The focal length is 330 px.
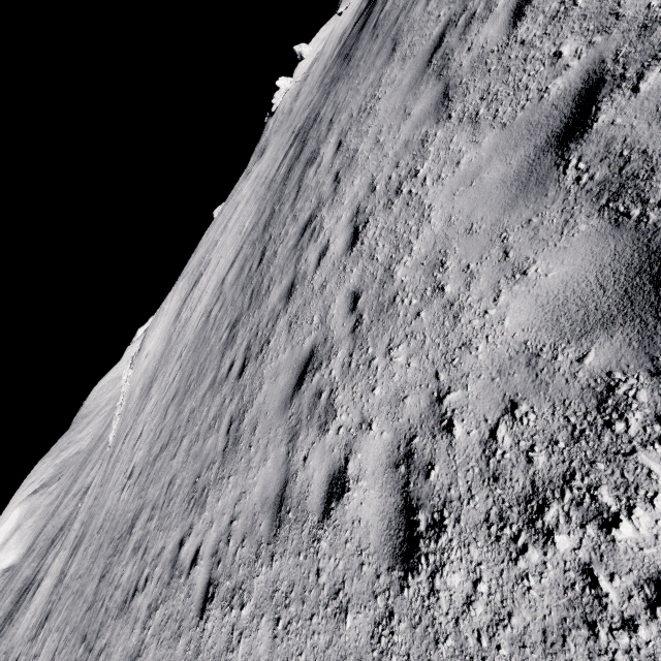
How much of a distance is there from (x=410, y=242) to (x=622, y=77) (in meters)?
2.10

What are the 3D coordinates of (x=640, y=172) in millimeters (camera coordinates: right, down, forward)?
(1975, -1002, 2104)

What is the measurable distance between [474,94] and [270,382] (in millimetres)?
5120

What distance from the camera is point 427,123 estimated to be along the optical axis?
4746 millimetres

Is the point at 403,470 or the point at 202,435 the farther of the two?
the point at 202,435

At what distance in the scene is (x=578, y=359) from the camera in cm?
200

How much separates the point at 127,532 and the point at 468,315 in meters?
14.0

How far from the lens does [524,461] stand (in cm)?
204

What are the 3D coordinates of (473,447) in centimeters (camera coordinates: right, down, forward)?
(102, 83, 235)

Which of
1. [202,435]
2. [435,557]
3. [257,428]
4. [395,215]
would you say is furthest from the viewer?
[202,435]

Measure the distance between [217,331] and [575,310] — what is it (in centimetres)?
1132

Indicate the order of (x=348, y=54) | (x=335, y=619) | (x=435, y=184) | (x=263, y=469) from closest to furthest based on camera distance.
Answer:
(x=335, y=619) < (x=435, y=184) < (x=263, y=469) < (x=348, y=54)

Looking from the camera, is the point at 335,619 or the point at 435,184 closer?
the point at 335,619

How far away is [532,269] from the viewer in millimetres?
2488

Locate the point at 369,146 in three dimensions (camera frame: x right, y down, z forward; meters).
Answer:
(0.75, -3.55, 6.36)

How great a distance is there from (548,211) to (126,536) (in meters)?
14.8

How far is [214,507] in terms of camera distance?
5.90 m

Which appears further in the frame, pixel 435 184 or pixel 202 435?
pixel 202 435

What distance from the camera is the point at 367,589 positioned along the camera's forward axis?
8.61 ft

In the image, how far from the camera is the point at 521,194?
2.84 meters

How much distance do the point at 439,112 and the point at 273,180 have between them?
12.6 m

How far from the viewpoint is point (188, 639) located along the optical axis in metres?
4.80

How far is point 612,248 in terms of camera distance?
2.08 metres
